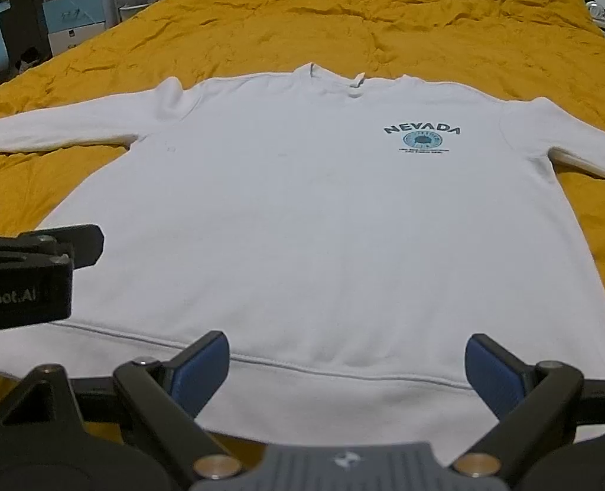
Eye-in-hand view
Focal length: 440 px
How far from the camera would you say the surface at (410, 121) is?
56.9 centimetres
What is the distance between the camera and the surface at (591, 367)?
23.4 centimetres
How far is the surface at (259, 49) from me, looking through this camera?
87.9 centimetres
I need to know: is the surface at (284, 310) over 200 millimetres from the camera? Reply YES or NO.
YES
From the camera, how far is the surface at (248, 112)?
60.1 centimetres
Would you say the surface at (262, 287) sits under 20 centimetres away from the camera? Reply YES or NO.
NO
